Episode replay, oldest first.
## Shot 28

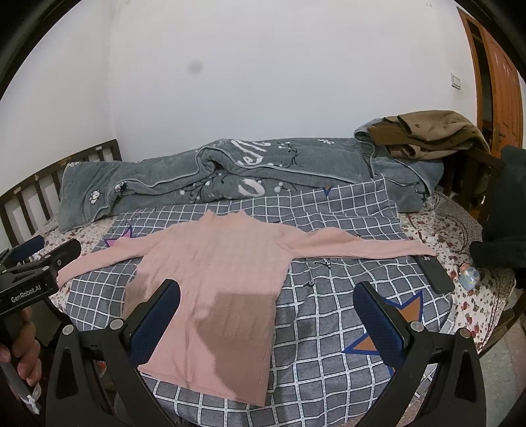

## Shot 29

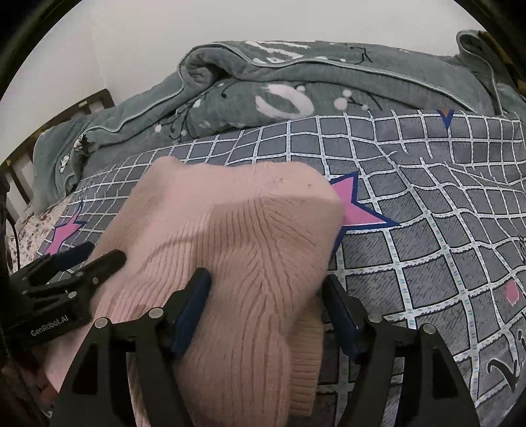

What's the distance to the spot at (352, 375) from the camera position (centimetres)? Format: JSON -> {"value_cm": 7.6}
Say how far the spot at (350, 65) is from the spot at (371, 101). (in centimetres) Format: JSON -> {"value_cm": 7.2}
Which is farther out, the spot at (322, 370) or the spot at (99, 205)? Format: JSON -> {"value": "spot at (99, 205)"}
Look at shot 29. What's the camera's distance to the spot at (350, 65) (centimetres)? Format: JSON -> {"value_cm": 23.2}
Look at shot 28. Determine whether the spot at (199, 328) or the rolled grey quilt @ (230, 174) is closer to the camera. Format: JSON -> {"value": "spot at (199, 328)"}
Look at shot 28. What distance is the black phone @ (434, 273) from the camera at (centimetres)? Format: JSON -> {"value_cm": 33.4}
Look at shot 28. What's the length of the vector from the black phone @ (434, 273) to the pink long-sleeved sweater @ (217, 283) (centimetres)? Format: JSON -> {"value_cm": 47.9}
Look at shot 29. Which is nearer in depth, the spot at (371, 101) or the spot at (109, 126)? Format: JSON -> {"value": "spot at (371, 101)"}
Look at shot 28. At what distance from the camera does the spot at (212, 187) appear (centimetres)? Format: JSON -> {"value_cm": 70.8}
